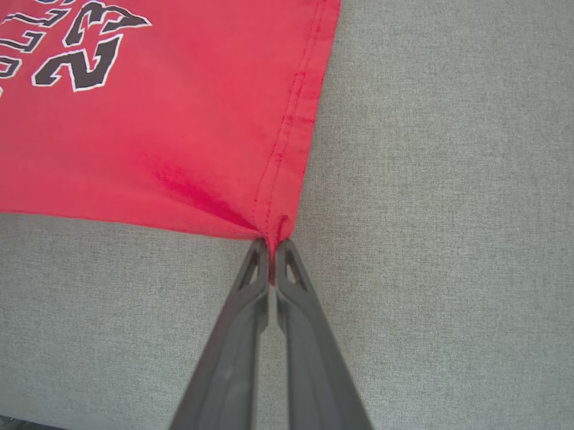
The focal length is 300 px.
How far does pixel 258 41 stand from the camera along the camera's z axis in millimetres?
205

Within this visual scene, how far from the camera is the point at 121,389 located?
20.2cm

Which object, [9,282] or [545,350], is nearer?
[545,350]

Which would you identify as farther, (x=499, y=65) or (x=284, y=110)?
(x=499, y=65)

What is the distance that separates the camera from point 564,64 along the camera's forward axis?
0.211 metres

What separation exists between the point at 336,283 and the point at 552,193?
15.9 cm

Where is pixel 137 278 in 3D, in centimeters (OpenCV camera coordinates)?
(-10.5, 4.5, 20.1)

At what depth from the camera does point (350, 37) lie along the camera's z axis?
21.8cm

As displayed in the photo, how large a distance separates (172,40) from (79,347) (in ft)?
0.754

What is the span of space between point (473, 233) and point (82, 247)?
10.64 inches

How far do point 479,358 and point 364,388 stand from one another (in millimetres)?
78

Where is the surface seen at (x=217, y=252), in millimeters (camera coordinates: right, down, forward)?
(-47, 26, 199)

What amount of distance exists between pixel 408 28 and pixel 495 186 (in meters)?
0.133

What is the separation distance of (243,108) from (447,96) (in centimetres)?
14.5

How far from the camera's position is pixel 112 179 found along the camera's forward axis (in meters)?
0.176

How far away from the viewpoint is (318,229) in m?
0.197

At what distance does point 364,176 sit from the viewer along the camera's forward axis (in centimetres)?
20.0

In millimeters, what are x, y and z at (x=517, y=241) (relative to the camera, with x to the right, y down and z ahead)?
(152, 18, 191)

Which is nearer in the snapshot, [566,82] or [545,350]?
[545,350]

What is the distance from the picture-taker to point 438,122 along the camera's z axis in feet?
0.670

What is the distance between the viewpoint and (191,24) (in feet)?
0.680
